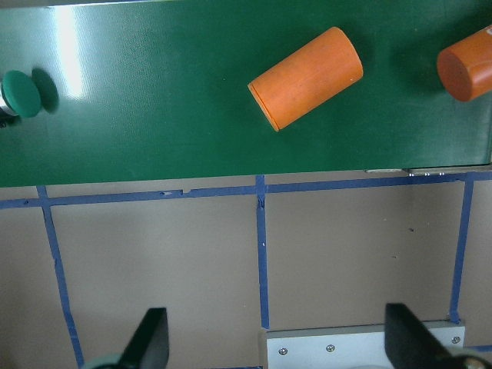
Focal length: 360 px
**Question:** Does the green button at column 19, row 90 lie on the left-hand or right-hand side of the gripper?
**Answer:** The green button at column 19, row 90? left.

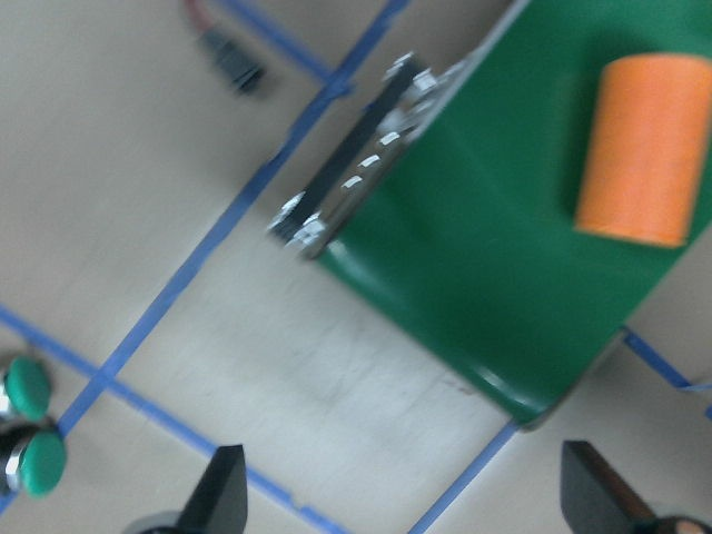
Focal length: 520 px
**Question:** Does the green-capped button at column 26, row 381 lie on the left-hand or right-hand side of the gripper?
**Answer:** The green-capped button at column 26, row 381? left.

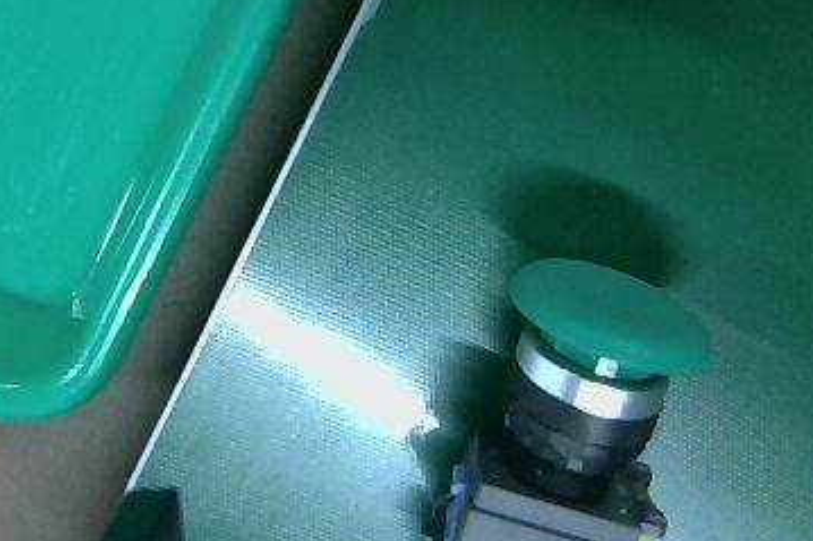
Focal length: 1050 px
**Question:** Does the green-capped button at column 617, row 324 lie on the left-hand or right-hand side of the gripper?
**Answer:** The green-capped button at column 617, row 324? right.

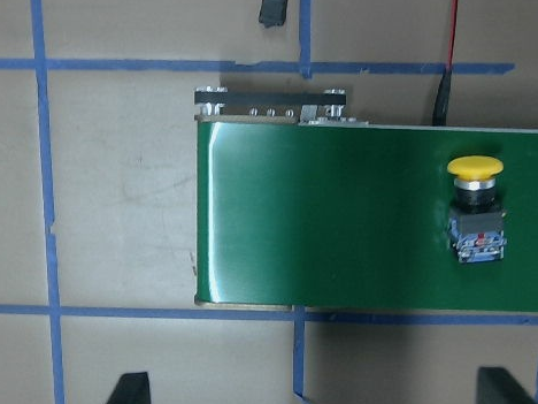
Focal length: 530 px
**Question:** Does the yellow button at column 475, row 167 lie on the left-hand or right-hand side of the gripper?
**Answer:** The yellow button at column 475, row 167? right.

